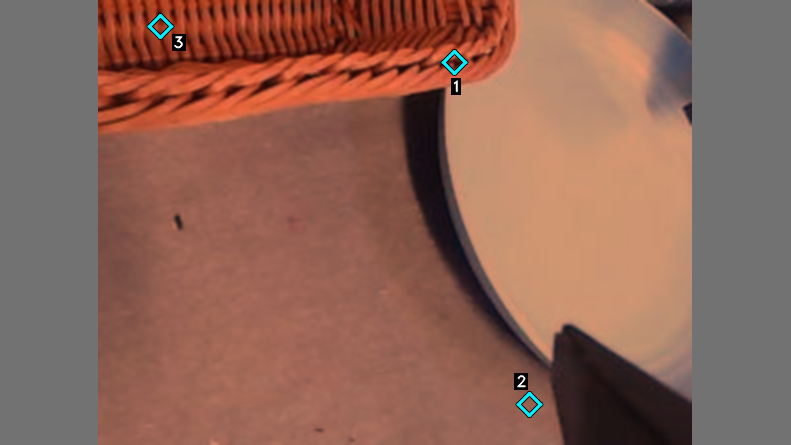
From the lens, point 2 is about 367 mm away.
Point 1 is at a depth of 305 mm.
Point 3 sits 299 mm from the camera.
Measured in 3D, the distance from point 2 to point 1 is 143 mm.
